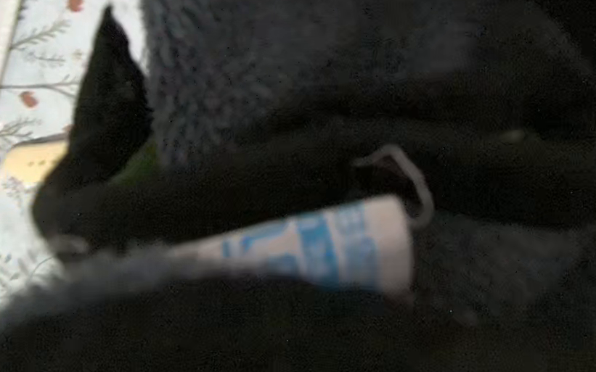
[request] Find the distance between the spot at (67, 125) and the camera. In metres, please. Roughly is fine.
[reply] Roughly 0.18 m from the viewpoint.
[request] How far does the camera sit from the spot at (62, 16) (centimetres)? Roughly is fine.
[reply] Close to 16 cm.
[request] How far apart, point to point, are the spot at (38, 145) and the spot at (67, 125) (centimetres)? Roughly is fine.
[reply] Approximately 2 cm.
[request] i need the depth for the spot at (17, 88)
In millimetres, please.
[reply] About 183 mm from the camera.
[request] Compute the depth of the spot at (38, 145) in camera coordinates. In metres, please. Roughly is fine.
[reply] Maybe 0.19 m.
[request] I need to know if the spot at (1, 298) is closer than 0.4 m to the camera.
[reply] yes
